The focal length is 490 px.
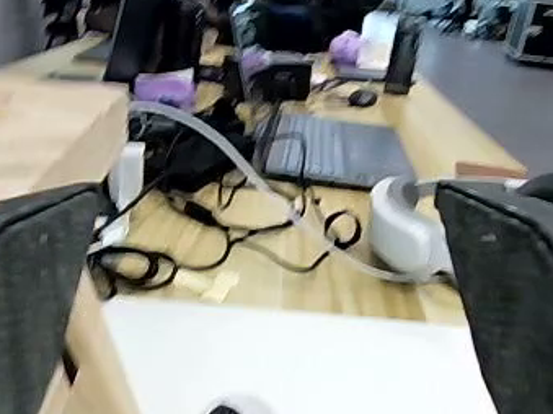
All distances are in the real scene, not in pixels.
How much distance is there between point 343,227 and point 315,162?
0.168 meters

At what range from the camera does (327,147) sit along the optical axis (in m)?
0.796

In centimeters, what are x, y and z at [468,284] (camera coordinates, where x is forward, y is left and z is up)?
(8.8, -3.3, -1.3)

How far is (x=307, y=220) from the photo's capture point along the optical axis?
0.602 metres

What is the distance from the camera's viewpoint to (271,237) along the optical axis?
566 millimetres

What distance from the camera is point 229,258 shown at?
526mm

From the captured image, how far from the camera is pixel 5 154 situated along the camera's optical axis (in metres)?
0.155

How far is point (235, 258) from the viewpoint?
52.6cm

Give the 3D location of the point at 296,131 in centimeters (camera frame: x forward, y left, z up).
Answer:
(84.6, -3.4, 13.1)

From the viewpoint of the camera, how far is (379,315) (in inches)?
18.31

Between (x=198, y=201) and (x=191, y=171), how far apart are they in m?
0.047

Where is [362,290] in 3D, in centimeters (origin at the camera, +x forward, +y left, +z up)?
(49.5, -8.4, -8.1)

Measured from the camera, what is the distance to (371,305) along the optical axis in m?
0.476

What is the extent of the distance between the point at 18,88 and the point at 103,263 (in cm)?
31.3

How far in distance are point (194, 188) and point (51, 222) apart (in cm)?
56.7

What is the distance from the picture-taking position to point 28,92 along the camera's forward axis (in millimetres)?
188
